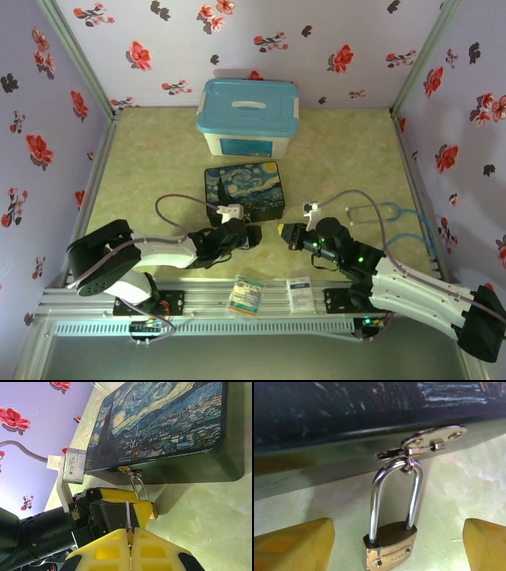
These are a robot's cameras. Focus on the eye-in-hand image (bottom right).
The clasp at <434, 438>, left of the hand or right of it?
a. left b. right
b
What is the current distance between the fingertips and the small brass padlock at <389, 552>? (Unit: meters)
0.020 meters
